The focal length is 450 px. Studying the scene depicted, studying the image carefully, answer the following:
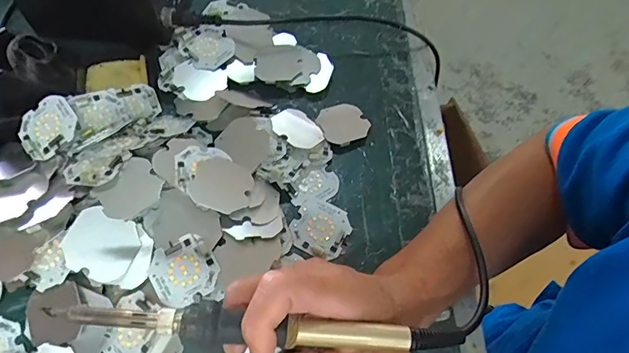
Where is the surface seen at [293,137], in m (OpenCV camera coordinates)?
(-0.019, -0.035, 0.396)

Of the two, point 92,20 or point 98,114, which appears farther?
point 92,20

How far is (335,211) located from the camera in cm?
37.8

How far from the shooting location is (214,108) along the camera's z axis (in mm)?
402

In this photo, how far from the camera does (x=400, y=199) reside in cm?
38.9

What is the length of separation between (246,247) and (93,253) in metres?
0.11

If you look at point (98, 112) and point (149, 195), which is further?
point (98, 112)

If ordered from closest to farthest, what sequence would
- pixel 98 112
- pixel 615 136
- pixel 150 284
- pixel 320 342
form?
pixel 320 342 → pixel 615 136 → pixel 150 284 → pixel 98 112

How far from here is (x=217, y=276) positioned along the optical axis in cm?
33.6

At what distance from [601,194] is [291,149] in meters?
0.23

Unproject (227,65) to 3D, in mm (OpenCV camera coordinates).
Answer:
(-85, -109, 437)

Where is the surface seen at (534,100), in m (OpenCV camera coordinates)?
(0.705, -0.242, 1.426)

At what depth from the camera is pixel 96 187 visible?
330 millimetres

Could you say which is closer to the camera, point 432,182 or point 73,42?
point 432,182

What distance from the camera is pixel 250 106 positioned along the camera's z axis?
0.40 metres

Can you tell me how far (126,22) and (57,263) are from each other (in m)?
0.24

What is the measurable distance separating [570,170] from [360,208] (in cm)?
16.0

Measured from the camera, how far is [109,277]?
1.049 feet

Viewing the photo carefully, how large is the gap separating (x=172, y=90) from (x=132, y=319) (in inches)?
10.10

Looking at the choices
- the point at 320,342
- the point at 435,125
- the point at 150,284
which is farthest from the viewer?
the point at 435,125

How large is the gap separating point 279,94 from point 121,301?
0.23 meters

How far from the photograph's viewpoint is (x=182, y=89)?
41.7cm

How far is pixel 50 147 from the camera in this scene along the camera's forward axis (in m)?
0.35
